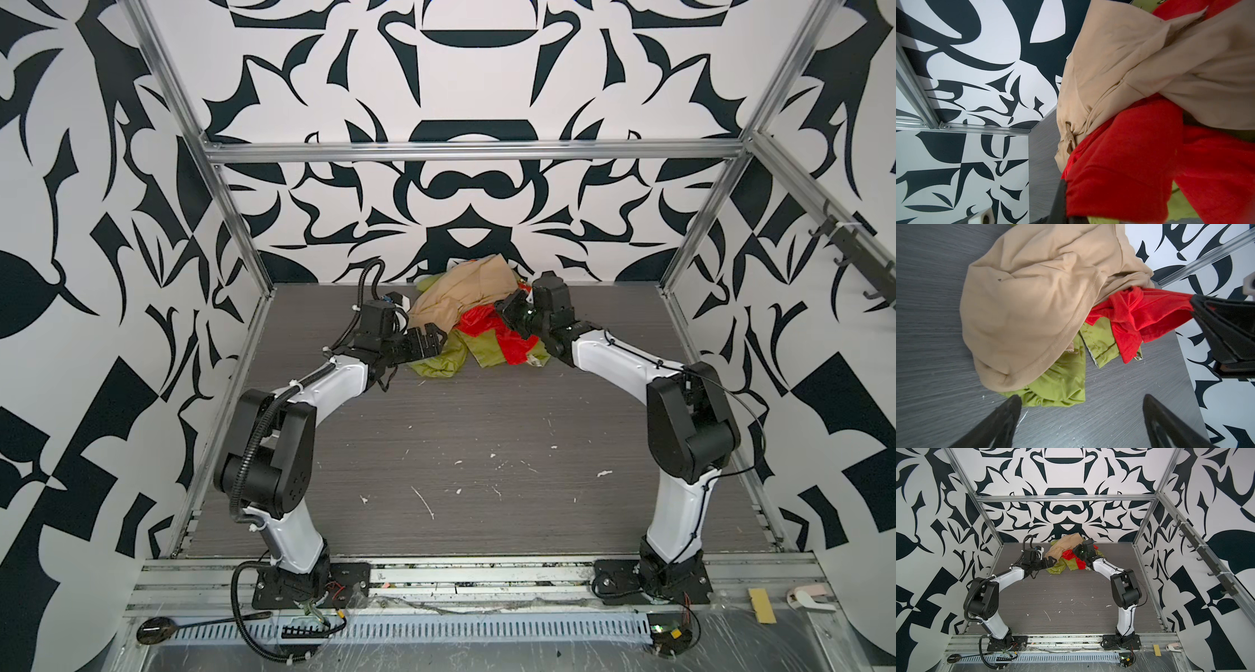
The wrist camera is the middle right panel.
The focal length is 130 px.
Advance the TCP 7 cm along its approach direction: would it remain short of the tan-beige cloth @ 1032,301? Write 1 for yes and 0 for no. 1
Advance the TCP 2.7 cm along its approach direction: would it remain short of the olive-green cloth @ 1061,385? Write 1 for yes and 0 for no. 1
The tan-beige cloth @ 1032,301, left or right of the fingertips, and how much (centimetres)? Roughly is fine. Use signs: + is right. -6
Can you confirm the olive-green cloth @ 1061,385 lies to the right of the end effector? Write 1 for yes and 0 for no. 0
